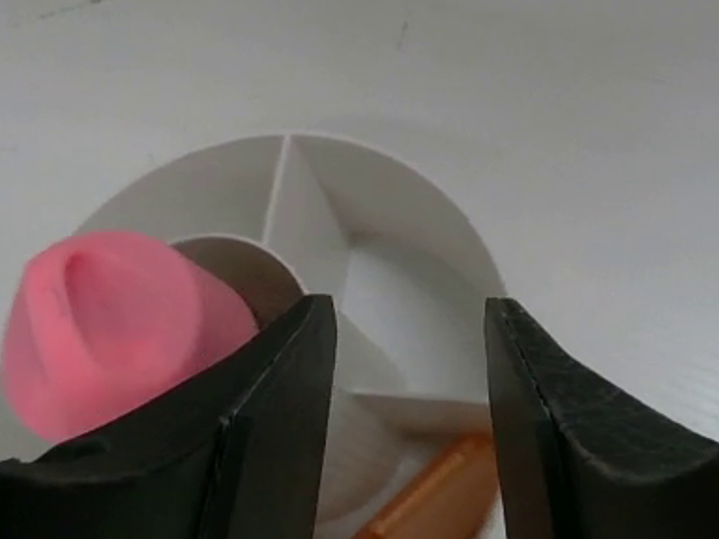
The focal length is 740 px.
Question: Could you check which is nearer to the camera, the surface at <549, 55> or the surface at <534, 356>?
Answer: surface at <534, 356>

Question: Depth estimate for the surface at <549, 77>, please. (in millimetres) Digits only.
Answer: 307

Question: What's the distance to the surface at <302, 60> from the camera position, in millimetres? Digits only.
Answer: 347

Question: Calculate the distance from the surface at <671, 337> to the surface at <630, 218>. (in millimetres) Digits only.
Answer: 49

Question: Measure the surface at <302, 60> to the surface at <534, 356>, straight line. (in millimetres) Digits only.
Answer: 271

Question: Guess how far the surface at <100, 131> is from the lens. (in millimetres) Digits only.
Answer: 364

